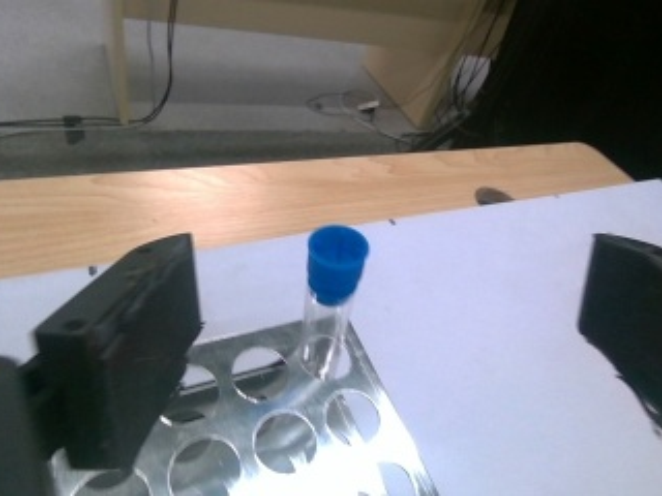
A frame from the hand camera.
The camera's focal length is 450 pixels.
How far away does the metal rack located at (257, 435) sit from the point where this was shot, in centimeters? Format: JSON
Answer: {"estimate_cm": 13.3}
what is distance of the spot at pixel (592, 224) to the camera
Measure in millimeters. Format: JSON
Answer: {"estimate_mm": 410}
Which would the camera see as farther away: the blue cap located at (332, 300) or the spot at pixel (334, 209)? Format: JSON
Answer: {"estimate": "spot at pixel (334, 209)"}
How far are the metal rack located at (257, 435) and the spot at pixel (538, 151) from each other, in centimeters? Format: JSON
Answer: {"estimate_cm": 51.6}
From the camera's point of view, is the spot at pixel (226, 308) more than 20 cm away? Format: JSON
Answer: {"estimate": true}
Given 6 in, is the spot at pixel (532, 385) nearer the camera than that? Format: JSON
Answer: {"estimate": false}
